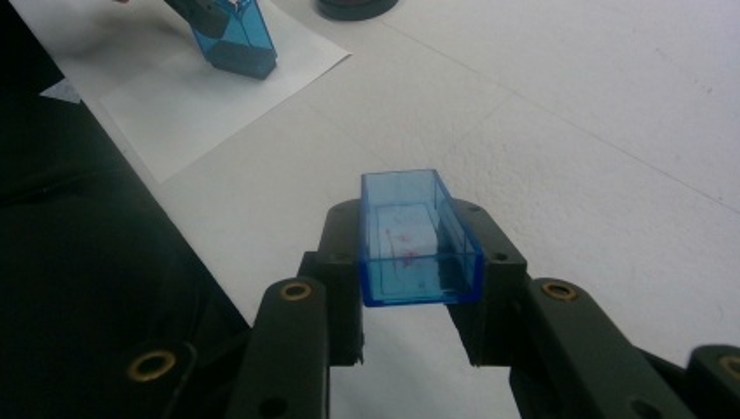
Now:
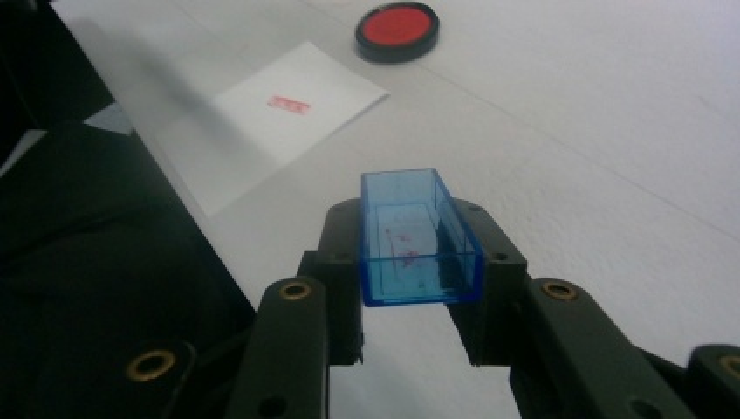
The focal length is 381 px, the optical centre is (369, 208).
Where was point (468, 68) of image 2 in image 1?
[431, 25]
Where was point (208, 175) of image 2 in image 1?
[160, 140]
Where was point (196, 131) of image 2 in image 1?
[146, 95]
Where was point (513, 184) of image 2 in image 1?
[476, 139]
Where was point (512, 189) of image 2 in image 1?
[474, 144]
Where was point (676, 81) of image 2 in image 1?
[635, 35]
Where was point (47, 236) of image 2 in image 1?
out of view
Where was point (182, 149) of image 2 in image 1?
[131, 114]
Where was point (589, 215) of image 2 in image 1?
[549, 168]
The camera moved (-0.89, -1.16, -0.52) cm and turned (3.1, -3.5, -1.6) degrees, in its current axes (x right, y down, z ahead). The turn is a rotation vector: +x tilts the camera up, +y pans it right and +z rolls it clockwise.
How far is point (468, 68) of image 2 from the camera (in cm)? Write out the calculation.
Same point in image 1: (431, 25)
Lens distortion: small
Without the rotation = (431, 25) rotated by (-3.1, 3.5, 1.6) degrees = (458, 50)
Shift in y = 50 - 68 = -18 px
Pixels from centre = 50 - 208 = -158 px
Depth = (focal length × move down - pixels from centre × move ahead) / shift = (381 × (-1.16) - (-158) × (-0.52)) / (-18) = (-441.96 - 82.16) / (-18) = -524.12 / (-18) = 29.1 cm
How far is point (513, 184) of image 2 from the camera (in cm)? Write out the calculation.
Same point in image 1: (476, 139)
Lens distortion: small
Without the rotation = (476, 139) rotated by (-3.1, 3.5, 1.6) degrees = (502, 162)
Shift in y = 162 - 184 = -22 px
Pixels from centre = 162 - 208 = -46 px
Depth = (focal length × move down - pixels from centre × move ahead) / shift = (381 × (-1.16) - (-46) × (-0.52)) / (-22) = (-441.96 - 23.92) / (-22) = -465.88 / (-22) = 21.2 cm
